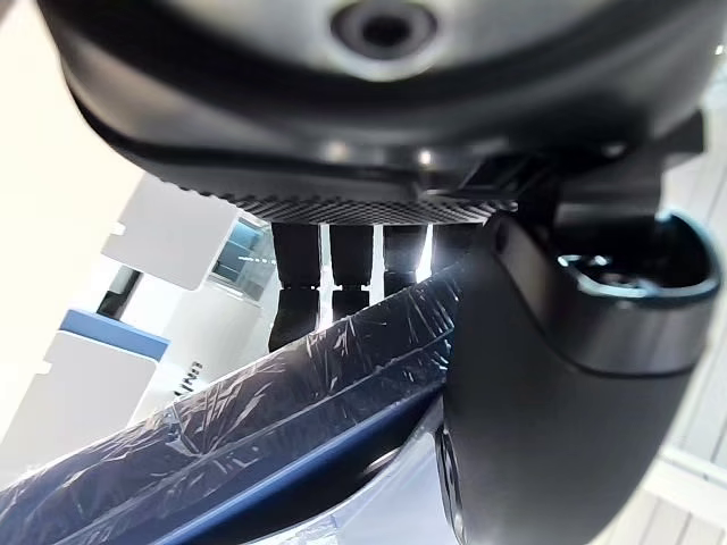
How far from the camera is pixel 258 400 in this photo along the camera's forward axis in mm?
79

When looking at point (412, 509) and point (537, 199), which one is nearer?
point (537, 199)

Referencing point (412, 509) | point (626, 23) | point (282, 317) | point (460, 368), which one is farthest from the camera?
point (282, 317)

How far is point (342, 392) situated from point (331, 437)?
1.0cm

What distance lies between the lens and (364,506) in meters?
0.085

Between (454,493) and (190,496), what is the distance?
5.5cm

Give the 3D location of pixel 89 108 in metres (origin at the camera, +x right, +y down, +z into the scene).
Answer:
(-0.043, -0.028, 0.050)

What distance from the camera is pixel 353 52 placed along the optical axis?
42 mm

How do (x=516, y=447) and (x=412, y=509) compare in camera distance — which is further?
(x=412, y=509)

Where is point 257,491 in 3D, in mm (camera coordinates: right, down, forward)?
(-25, 42, 72)

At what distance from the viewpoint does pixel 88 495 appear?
7.0 centimetres

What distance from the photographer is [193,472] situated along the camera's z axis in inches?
2.83

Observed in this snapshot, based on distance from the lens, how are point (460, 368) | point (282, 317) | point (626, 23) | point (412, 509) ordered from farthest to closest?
point (282, 317) → point (412, 509) → point (460, 368) → point (626, 23)

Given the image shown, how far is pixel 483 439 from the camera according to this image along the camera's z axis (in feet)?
0.201

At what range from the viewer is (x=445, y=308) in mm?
86

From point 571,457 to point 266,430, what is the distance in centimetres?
6.0

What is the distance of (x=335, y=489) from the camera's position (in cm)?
8.0

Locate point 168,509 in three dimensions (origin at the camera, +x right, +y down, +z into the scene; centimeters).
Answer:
(-4.3, 4.4, 6.9)

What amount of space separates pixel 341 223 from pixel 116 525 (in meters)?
0.085

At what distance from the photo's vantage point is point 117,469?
72 mm

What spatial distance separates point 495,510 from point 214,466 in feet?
0.190

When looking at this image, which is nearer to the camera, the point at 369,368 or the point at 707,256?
the point at 707,256

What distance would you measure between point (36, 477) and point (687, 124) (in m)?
0.131
